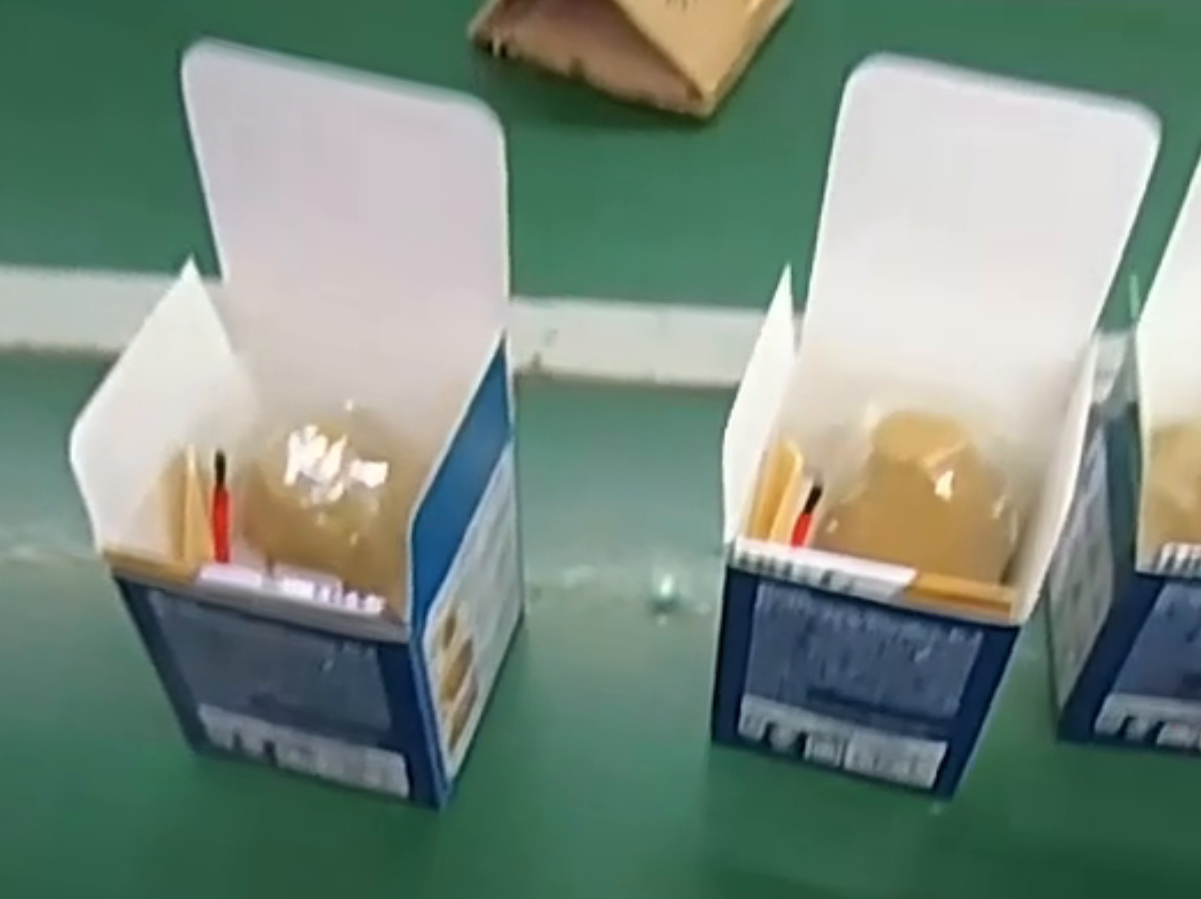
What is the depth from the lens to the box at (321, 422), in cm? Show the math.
Opposite edges: (302, 61), (307, 779)
Physical size across the view ~ 19.2 cm
Apparent size = sqrt((307 - 302)**2 + (779 - 61)**2) = 718 px
Focal length ~ 1450 px
Distance from the camera = focal length * physical size / apparent size = 1450 * 19.2 / 718 = 38.8 cm
